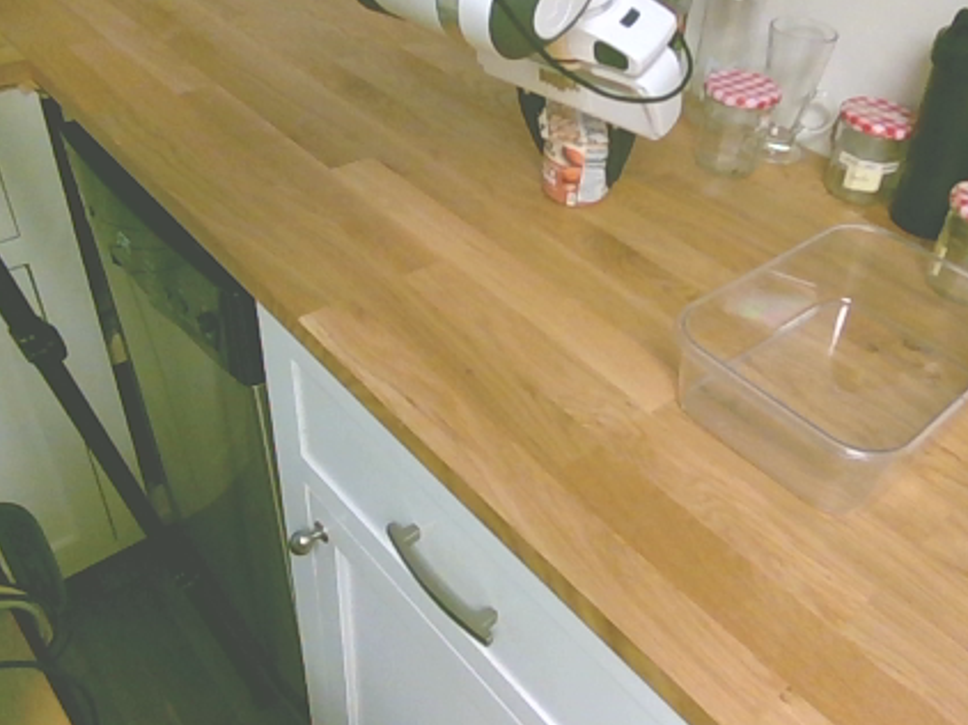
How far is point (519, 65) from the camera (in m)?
0.813
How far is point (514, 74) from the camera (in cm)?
82.6
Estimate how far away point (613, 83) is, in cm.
76.4
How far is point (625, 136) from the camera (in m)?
0.813
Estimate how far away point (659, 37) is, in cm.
71.7
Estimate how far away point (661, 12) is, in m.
0.729
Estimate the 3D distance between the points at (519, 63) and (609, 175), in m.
0.138
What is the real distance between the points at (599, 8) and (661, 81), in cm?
7.8
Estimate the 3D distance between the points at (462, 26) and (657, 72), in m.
0.183
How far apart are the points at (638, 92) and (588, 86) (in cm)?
5.4
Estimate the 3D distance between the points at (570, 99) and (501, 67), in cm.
7.6
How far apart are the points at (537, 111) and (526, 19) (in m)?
0.252
